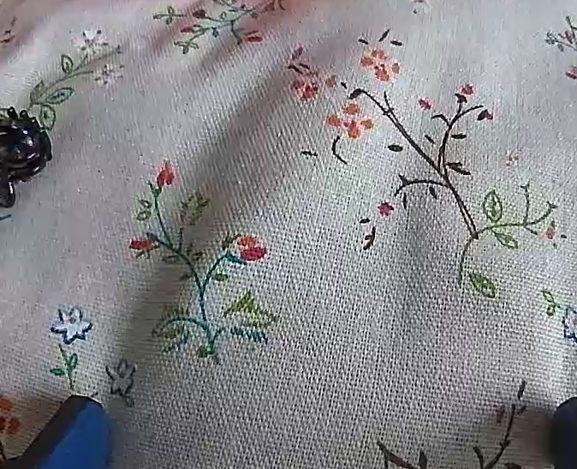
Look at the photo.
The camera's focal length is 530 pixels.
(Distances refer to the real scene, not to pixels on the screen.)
Between the spot at column 252, row 367 and the spot at column 245, row 456, the distance is 1.9 cm.
In this image, the depth of the spot at column 245, row 456 is roughly 9.8 cm.
In this photo, of the spot at column 252, row 367 and the spot at column 501, row 179, the one closer to the camera is the spot at column 252, row 367.
The camera depth at the spot at column 523, row 303 is 11.3 cm.
Along the camera's viewing axis, the spot at column 6, row 267 is 11.9 cm out.
